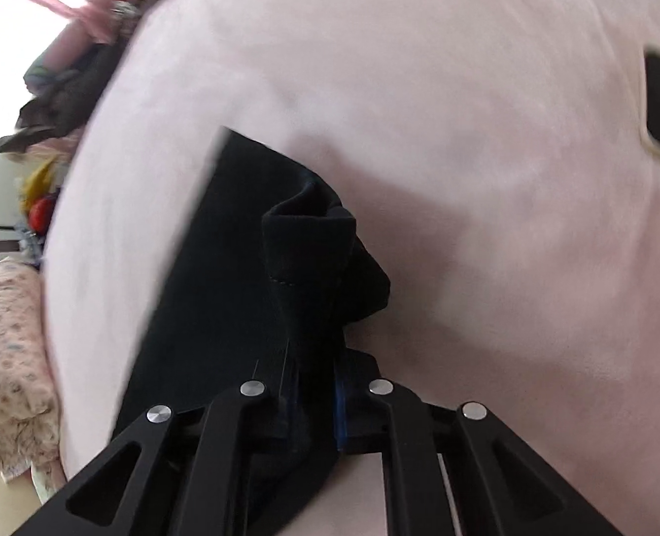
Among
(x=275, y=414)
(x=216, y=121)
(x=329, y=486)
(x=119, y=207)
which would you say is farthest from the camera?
(x=119, y=207)

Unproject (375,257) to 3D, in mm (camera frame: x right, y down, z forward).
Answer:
(20, -5, 133)

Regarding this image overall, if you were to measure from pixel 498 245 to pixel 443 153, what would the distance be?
48 millimetres

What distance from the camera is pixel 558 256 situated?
9.1 centimetres

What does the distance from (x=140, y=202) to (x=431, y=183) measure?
32.2 cm

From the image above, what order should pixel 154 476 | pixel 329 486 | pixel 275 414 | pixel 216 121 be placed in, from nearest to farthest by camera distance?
1. pixel 154 476
2. pixel 275 414
3. pixel 329 486
4. pixel 216 121

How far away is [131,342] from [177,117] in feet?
0.84

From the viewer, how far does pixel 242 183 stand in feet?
0.57

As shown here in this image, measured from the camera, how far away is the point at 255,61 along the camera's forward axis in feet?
0.73

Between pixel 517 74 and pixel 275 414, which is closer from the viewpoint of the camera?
pixel 275 414

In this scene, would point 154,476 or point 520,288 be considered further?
point 520,288

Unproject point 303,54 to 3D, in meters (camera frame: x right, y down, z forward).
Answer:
(-0.019, -0.165, 0.192)

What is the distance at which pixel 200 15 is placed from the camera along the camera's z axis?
341mm

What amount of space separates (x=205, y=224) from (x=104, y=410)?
362 mm

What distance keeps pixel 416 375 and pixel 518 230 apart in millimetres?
70

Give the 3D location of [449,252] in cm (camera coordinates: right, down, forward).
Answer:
(4.8, -0.6, 11.5)

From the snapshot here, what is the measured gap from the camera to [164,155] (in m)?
0.28

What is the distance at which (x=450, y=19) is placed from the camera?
12.7 centimetres

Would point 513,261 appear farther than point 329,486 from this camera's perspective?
No

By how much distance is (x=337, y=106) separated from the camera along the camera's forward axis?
0.16 metres

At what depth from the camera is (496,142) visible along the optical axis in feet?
0.36

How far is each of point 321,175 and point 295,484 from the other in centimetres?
16.7

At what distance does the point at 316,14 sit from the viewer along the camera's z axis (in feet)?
0.64
